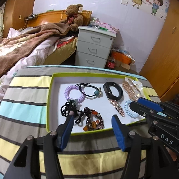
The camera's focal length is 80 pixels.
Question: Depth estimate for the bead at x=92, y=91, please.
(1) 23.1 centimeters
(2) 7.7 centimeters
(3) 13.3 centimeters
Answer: (1) 23.1 centimeters

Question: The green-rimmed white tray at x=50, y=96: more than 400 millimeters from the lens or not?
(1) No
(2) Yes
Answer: (1) No

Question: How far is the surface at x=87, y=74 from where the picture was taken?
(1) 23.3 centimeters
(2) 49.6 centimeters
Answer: (1) 23.3 centimeters

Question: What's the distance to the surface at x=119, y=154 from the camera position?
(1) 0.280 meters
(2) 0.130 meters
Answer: (2) 0.130 meters

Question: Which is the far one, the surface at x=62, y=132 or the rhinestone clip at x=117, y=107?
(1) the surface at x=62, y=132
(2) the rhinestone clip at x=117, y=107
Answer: (2) the rhinestone clip at x=117, y=107

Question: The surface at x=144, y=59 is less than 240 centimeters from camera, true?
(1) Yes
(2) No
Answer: (1) Yes

